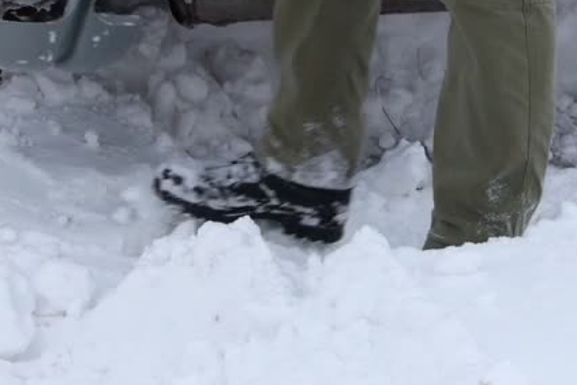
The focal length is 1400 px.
the boot sole range from camera: 2.1 meters
the boot sole size along longest axis: 0.3 meters
the black and white boot located at (255,198) len: 0.3 meters
